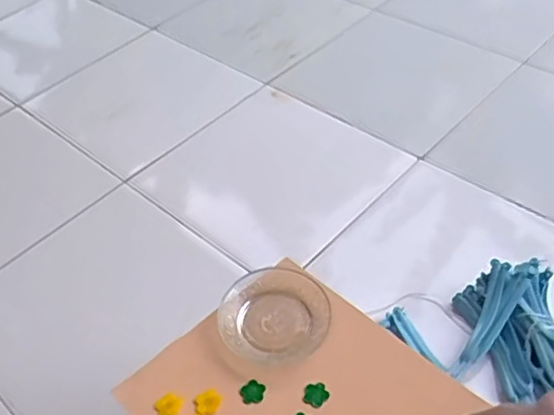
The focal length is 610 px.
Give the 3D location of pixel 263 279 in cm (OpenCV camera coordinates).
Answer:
(-1.5, 7.6, 65.0)

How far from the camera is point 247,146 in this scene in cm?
144.9

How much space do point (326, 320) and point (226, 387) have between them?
122 mm

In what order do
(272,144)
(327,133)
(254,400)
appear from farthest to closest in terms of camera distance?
1. (272,144)
2. (327,133)
3. (254,400)

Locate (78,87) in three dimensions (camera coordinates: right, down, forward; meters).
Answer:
(-0.451, -0.273, 1.368)

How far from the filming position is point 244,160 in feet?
4.932

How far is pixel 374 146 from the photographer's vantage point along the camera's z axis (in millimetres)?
1227

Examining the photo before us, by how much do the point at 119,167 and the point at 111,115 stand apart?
137mm

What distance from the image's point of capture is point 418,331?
878 mm

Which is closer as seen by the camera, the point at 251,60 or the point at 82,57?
the point at 251,60

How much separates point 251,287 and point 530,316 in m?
0.411

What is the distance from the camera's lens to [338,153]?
1316 mm

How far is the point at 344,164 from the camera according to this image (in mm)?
1361

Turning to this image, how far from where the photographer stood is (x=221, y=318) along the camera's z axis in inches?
24.43

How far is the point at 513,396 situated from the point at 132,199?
70.4cm

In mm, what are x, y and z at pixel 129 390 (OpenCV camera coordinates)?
(-143, 177, 586)

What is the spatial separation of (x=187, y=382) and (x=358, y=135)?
727 millimetres

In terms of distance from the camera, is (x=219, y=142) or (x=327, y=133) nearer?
(x=327, y=133)

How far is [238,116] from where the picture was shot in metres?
1.358

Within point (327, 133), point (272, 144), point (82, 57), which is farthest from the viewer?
point (82, 57)

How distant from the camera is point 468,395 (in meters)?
0.564

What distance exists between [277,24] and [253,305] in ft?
3.840
